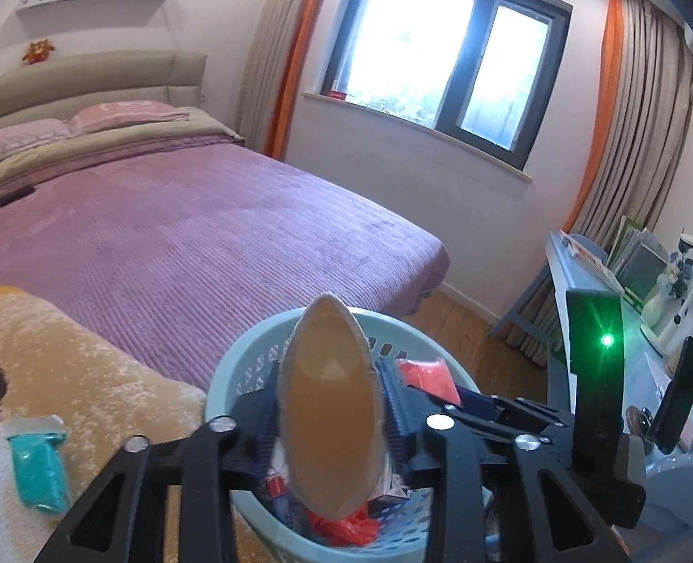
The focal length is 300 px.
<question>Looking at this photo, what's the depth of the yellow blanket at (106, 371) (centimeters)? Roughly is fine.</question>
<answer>about 15 cm</answer>
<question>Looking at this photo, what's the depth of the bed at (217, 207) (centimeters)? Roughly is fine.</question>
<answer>about 82 cm</answer>
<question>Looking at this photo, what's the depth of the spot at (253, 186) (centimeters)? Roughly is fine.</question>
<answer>about 102 cm</answer>
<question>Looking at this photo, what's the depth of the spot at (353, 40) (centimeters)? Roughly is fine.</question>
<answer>about 164 cm</answer>
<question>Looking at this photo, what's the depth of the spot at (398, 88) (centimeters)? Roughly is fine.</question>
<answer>about 163 cm</answer>
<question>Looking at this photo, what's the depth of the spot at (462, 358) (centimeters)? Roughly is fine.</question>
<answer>about 141 cm</answer>
